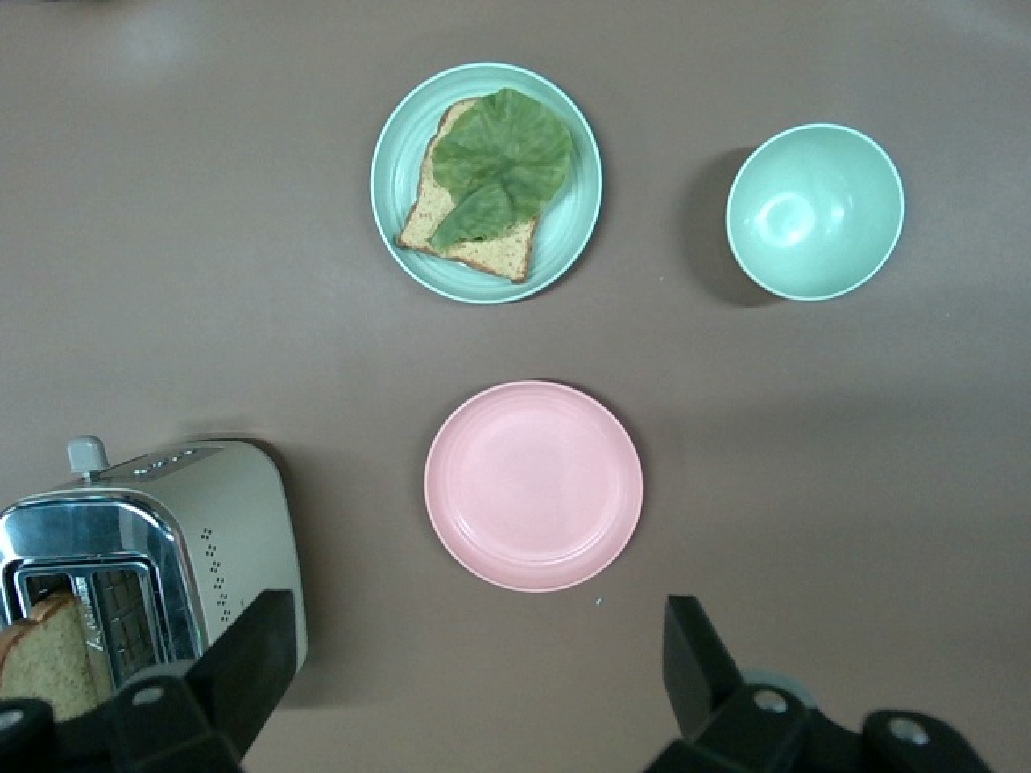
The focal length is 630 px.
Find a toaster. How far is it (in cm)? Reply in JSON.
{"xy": [166, 540], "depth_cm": 43.6}
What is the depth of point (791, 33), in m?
0.516
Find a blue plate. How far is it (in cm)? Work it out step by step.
Position in the image: (571, 216)
Endpoints: (486, 63), (486, 303)
Span in pixels = 303 − 63 = 240 px
Physical span ≈ 20.1 cm
Depth = focal length × physical span / span in pixels = 630 × 20.1 / 240 = 52.8 cm
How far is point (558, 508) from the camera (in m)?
0.587
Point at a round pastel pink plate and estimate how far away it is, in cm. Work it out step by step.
Position in the image: (535, 482)
Endpoints: (424, 487), (641, 487)
Span in pixels = 641 − 424 = 217 px
Physical span ≈ 20.1 cm
Depth = focal length × physical span / span in pixels = 630 × 20.1 / 217 = 58.4 cm
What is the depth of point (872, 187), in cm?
49.4
